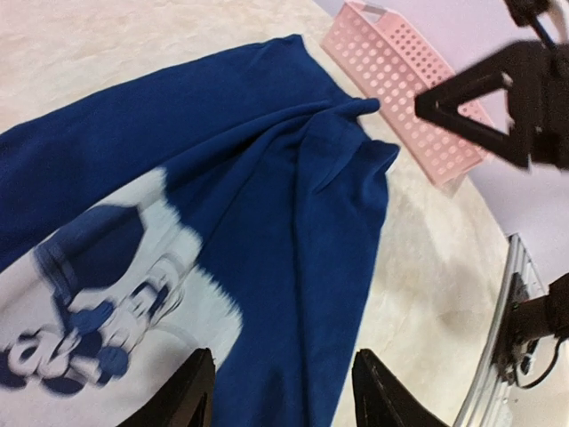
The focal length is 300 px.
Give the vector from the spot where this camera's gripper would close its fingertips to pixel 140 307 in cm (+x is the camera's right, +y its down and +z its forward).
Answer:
(-7.5, -0.1, 5.0)

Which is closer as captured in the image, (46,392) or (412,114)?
(46,392)

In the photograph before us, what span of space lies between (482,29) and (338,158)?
0.404m

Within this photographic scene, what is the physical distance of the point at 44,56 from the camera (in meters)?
0.194

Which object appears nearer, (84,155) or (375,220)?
(84,155)

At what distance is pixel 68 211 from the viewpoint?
162mm

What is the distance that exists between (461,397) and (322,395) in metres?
0.195

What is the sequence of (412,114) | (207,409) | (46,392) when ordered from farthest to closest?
(412,114) → (46,392) → (207,409)

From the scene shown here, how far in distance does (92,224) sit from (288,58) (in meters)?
0.295

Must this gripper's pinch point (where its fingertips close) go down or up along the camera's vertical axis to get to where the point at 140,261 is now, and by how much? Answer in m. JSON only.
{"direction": "up", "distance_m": 0.020}

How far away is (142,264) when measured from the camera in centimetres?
17.5

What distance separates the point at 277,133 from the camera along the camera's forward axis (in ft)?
0.838

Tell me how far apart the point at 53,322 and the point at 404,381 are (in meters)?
0.274

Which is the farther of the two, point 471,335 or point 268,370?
point 471,335

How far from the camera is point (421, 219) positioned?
331 millimetres

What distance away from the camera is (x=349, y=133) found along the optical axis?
0.295 m

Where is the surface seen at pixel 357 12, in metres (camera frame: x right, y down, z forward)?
(0.099, -0.257, 0.330)

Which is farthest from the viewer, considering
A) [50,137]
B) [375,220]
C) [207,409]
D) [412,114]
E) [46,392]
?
[412,114]

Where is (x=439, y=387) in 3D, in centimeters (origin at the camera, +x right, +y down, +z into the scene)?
(15.8, 17.9, 24.0)

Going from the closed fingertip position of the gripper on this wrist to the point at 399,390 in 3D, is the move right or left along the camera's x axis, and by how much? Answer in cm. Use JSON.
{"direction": "right", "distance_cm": 3.0}

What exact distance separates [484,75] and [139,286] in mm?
219

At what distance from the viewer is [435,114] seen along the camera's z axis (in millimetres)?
157

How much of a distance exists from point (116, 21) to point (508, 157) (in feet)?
1.192

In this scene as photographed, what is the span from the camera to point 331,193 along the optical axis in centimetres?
27.0

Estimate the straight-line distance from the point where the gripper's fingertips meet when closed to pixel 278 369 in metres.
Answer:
0.105

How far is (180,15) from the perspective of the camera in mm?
296

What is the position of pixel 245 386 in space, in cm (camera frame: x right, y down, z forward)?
(-2.3, 11.2, 16.8)
